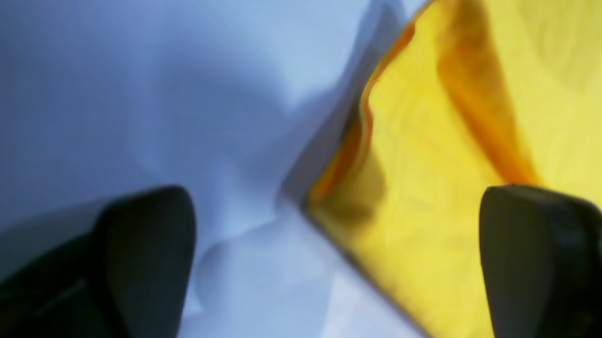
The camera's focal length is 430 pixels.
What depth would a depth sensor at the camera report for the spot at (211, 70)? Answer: approximately 145 mm
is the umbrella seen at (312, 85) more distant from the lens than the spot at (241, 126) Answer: umbrella not found
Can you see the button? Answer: nope
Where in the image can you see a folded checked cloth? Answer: no folded checked cloth in view
